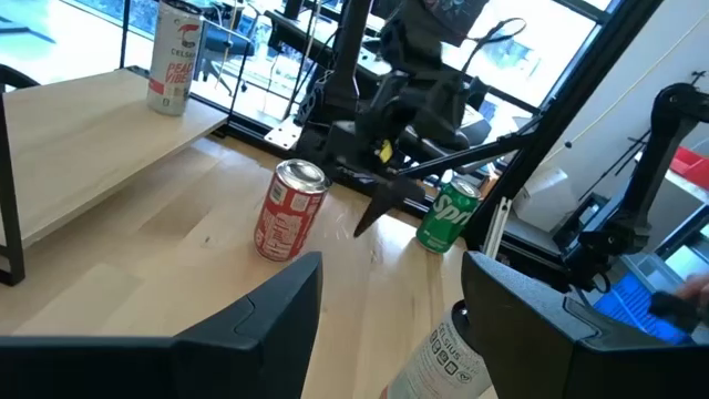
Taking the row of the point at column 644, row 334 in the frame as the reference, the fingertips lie above it.
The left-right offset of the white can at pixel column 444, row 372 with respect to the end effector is 5 centimeters right.
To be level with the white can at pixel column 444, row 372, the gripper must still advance 10 centimeters.
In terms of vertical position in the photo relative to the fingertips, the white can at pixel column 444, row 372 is further down.
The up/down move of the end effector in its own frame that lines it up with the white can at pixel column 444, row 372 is 15 centimeters down.
